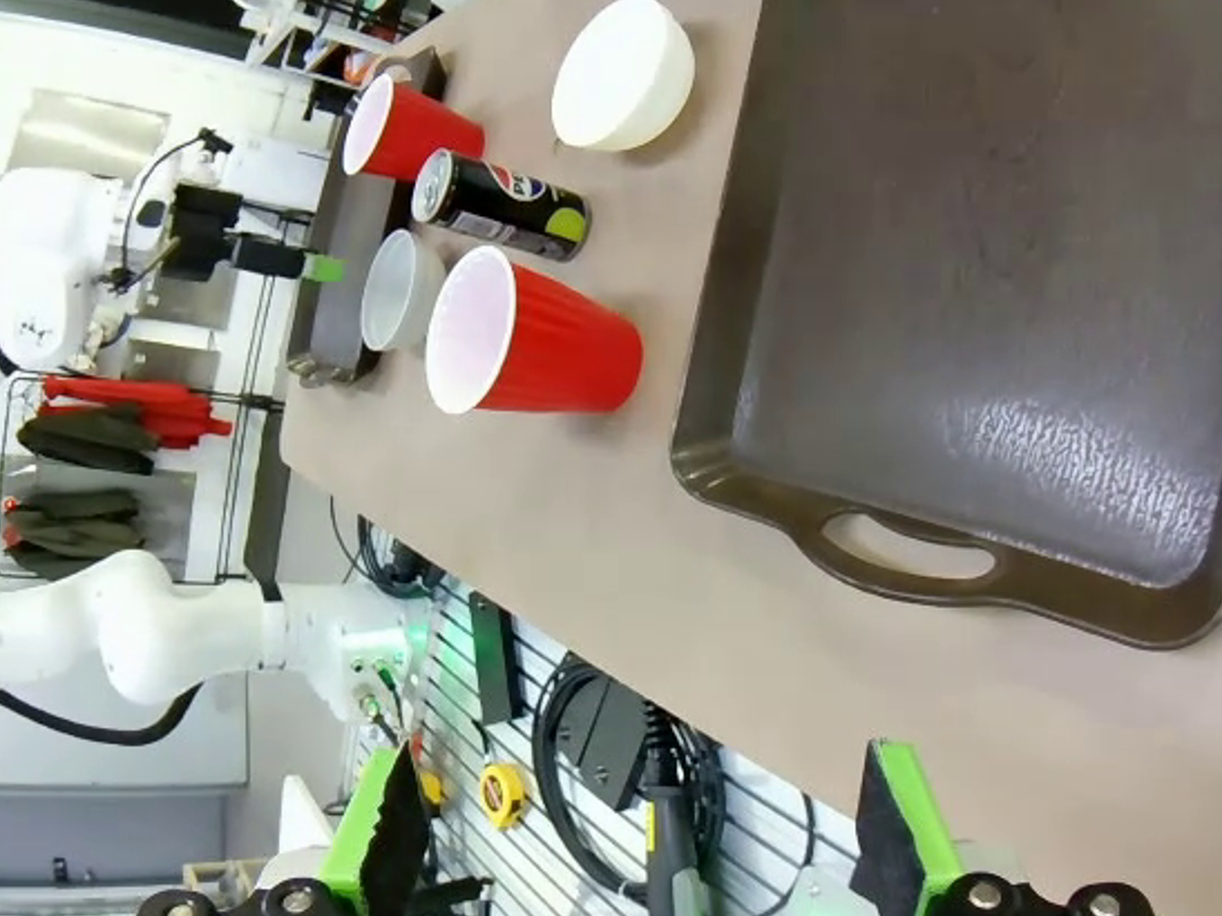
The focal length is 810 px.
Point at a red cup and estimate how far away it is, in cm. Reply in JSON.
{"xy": [517, 340], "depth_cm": 42.1}
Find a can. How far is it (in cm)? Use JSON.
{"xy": [476, 199], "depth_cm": 49.4}
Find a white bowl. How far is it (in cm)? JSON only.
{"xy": [626, 77], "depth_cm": 44.9}
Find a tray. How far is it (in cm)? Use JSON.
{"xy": [993, 302], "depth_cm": 31.5}
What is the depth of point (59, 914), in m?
3.504
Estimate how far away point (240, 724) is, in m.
4.375
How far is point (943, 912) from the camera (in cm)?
8.7
